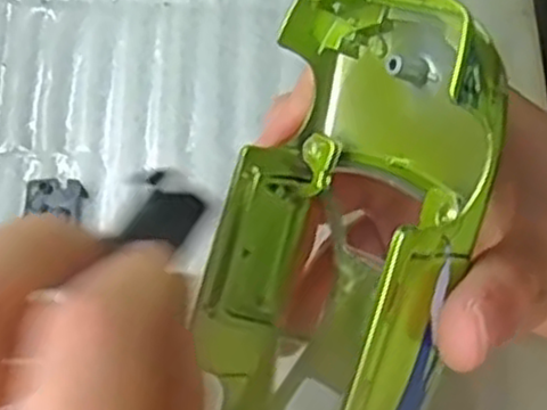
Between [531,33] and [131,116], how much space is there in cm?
13.6

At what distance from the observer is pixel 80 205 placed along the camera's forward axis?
24.8 centimetres

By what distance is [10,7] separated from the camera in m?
0.270

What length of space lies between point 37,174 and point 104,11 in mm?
61

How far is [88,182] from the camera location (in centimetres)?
25.1

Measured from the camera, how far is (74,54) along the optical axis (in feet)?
0.870

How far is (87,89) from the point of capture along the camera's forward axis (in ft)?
0.857

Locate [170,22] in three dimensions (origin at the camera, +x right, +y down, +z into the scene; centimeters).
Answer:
(-3.5, -6.2, 27.0)

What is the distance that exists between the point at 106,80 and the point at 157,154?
0.106 feet

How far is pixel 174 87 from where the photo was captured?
0.856 ft

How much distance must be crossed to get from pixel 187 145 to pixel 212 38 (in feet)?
0.135

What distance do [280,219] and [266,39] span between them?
98 millimetres

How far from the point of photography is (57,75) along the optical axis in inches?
10.36

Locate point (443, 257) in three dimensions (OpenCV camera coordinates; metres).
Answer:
(0.031, 0.009, 0.148)

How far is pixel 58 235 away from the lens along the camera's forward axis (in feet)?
0.467

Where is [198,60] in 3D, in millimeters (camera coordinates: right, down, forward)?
(-25, -48, 266)

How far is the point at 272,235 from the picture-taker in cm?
19.2

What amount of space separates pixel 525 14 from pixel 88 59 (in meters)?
0.148
